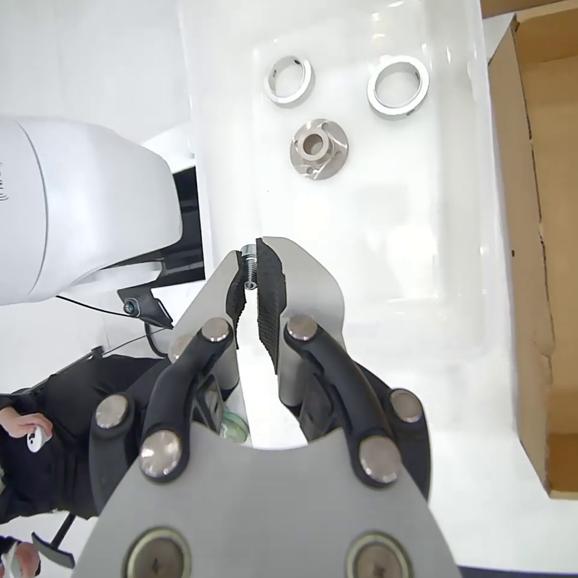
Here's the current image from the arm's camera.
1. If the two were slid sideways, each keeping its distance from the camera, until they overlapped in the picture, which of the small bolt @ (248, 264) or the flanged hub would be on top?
the small bolt
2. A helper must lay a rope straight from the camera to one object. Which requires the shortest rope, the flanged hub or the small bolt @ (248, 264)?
the small bolt
